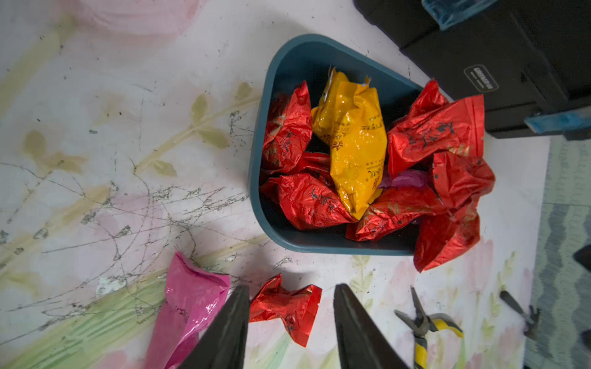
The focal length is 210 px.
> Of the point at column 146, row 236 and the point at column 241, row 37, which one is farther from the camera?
point at column 241, row 37
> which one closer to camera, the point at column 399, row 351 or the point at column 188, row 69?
point at column 188, row 69
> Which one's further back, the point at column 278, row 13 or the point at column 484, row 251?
point at column 484, row 251
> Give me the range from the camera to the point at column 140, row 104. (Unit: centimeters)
17.4
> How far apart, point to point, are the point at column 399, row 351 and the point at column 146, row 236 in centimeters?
36.8
